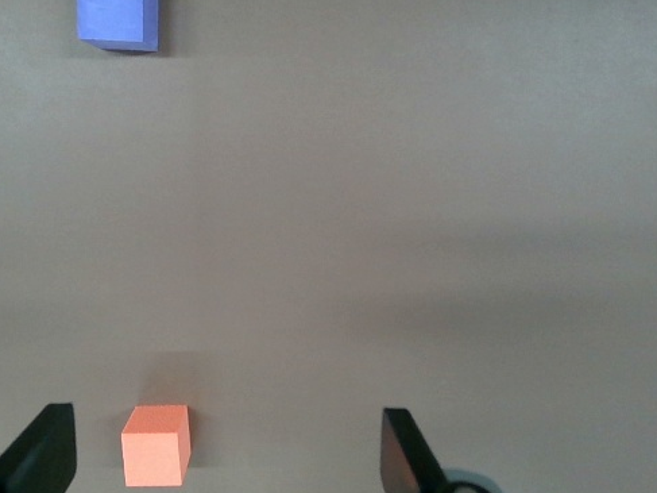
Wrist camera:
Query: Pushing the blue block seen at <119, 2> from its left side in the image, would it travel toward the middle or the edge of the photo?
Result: the middle
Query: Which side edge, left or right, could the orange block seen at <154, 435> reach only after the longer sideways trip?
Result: right
